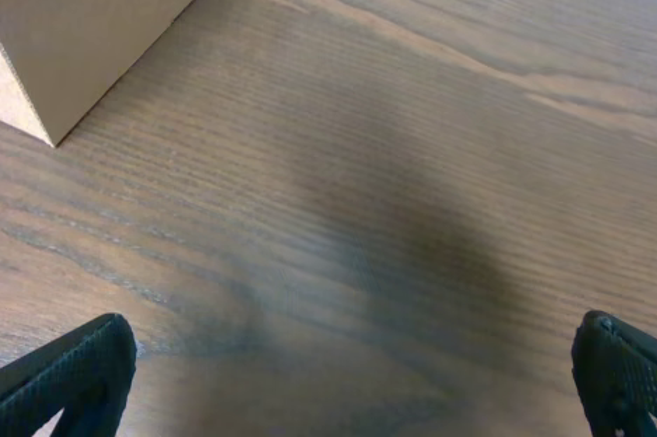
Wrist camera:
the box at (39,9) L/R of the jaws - left
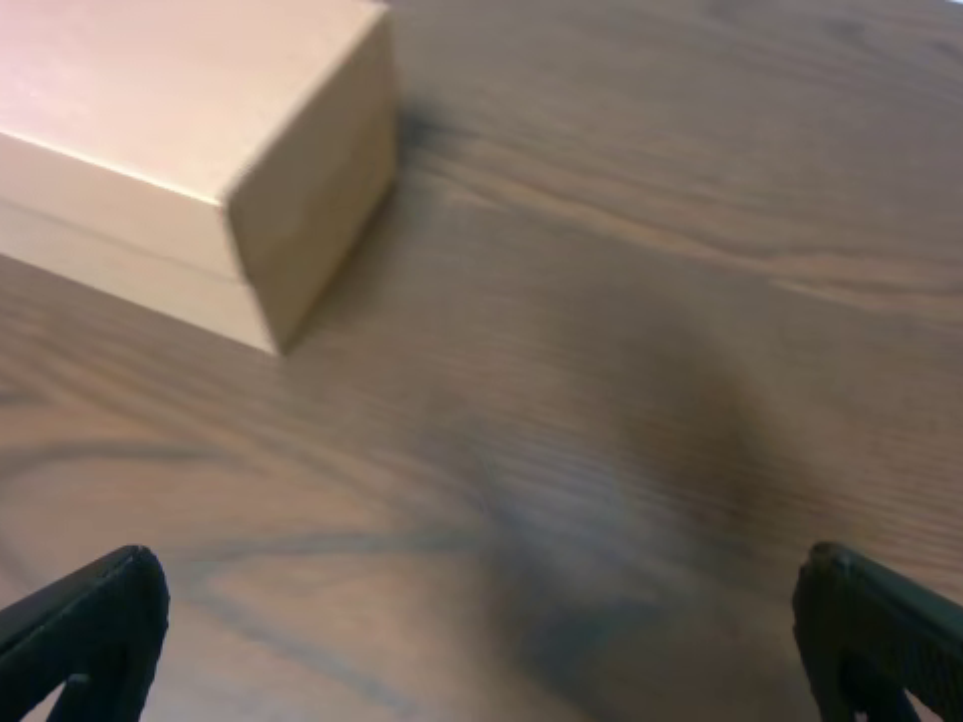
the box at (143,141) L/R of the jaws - left
